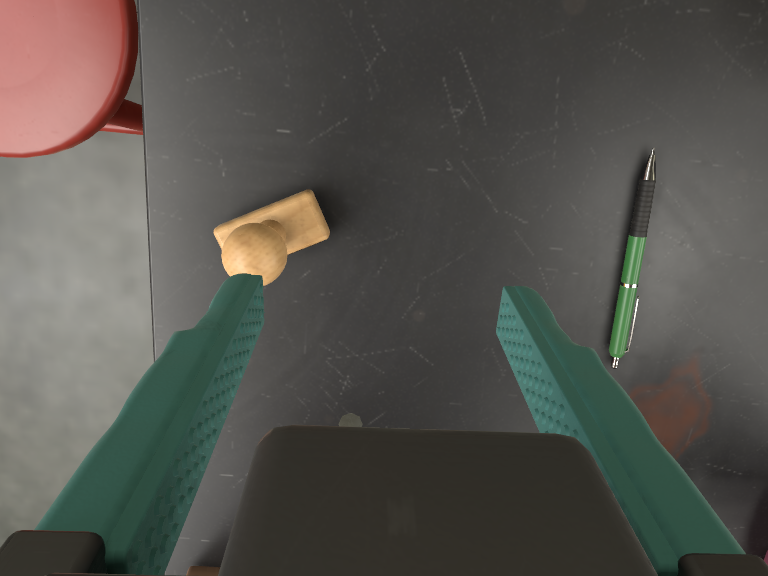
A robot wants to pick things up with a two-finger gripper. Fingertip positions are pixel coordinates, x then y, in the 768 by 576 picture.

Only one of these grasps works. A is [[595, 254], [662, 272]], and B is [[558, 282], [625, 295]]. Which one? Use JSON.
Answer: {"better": "A", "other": "finger_hits_object"}

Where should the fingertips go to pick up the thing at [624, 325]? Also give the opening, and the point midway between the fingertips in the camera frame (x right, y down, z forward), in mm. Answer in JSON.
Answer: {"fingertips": [[604, 263], [653, 264]], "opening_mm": 32, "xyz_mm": [154, -15, 334]}

